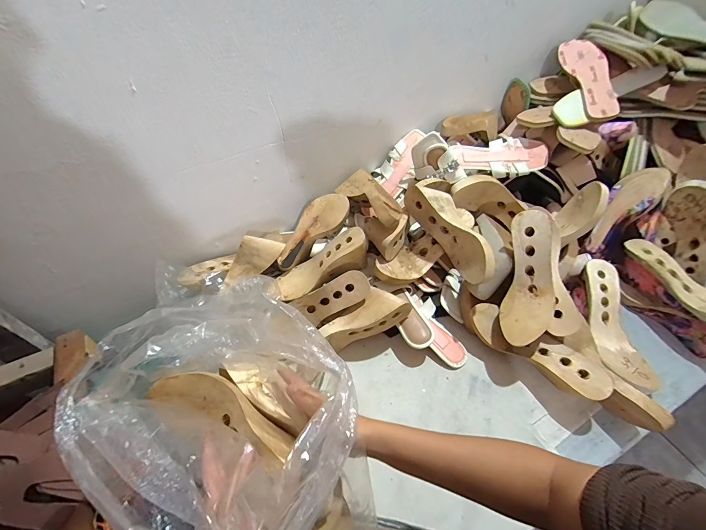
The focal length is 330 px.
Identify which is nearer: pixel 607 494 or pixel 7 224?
pixel 607 494

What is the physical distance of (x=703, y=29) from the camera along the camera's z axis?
76.0cm

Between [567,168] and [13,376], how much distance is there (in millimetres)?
1147

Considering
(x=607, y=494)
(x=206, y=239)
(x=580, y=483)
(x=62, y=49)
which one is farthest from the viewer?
(x=206, y=239)

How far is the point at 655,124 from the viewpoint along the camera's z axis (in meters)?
0.738

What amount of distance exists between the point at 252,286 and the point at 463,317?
0.410 m

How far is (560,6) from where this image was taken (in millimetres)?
693

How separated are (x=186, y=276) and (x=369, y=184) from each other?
1.385 feet

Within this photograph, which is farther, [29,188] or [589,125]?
[589,125]

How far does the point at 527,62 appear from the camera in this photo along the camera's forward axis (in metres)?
0.784

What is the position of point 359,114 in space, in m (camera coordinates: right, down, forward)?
(0.013, -0.311, 0.682)

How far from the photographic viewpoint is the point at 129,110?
0.494 m

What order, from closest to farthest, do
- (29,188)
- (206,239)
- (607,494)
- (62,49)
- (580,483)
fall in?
1. (607,494)
2. (580,483)
3. (62,49)
4. (29,188)
5. (206,239)

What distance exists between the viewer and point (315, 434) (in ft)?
0.907

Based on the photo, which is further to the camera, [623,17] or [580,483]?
[623,17]

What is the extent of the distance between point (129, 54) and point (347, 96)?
0.357 metres

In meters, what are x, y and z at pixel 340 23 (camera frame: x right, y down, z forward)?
(-0.021, -0.403, 0.549)

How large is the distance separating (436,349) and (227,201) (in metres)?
0.513

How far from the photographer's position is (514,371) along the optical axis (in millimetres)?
610

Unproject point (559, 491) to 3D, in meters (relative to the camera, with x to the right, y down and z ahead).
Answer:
(0.194, 0.212, 0.309)

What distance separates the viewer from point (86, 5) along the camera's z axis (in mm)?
403

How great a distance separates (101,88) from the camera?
18.22 inches

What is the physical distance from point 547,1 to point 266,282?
0.803m
